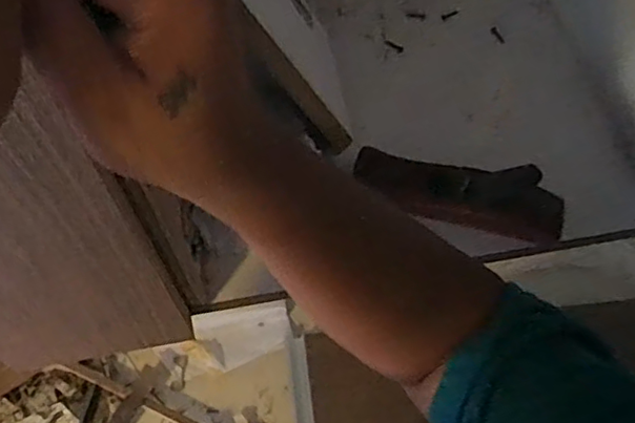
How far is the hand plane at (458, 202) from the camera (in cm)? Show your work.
Edge pixels: (355, 160), (565, 210)
Real size ~ 20.0 cm
Size in pixels = sqrt((565 - 355)**2 + (210 - 160)**2) = 216 px
Focal length ~ 620 px
Distance = focal length * real size / size in pixels = 620 * 20.0 / 216 = 57.4 cm
